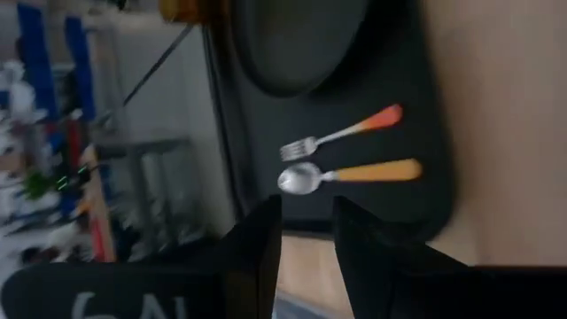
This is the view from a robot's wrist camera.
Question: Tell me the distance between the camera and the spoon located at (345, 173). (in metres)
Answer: 0.34 metres

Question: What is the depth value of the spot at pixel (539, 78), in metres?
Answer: 0.20 metres

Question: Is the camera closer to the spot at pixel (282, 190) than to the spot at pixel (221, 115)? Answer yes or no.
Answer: yes

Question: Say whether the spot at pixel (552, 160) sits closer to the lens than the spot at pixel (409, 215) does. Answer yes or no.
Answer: yes

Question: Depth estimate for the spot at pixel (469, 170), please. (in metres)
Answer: 0.24 metres

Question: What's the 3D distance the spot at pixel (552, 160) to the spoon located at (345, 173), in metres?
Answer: 0.18 metres

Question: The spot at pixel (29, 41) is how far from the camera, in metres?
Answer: 1.72 metres

